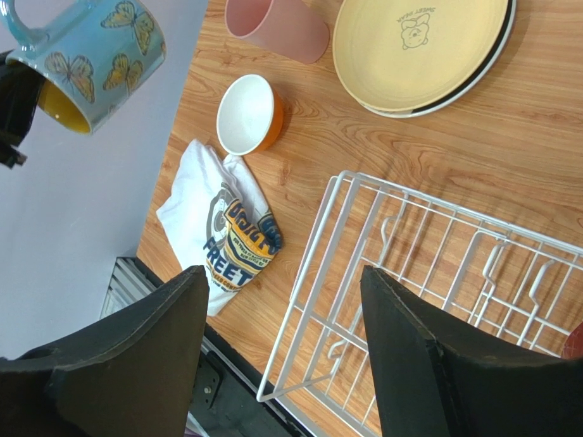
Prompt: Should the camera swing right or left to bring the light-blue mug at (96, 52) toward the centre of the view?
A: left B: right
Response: A

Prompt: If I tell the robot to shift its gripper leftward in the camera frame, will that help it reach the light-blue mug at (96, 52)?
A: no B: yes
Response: B

